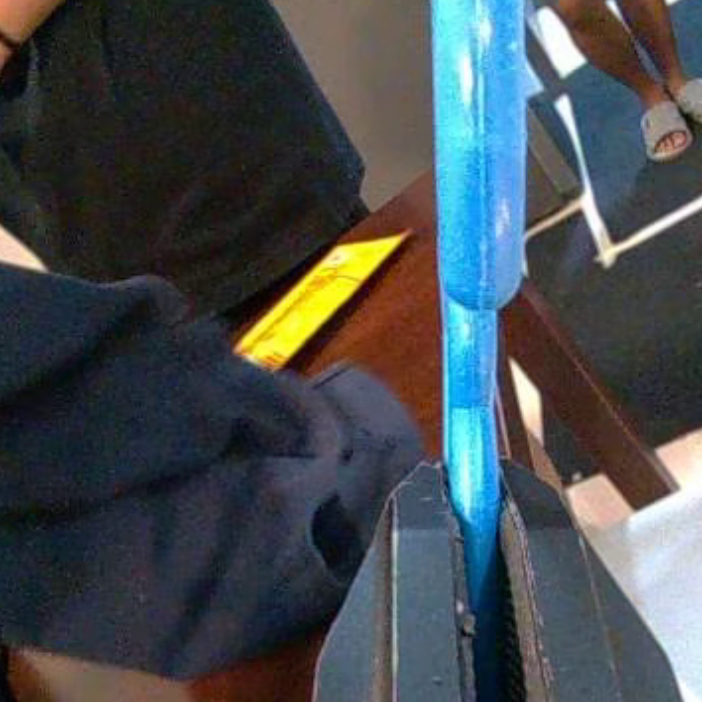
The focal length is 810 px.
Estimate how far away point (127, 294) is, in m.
0.223
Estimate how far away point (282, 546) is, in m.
0.243
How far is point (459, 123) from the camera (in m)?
0.084
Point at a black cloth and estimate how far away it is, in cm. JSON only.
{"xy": [46, 461], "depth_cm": 21.5}
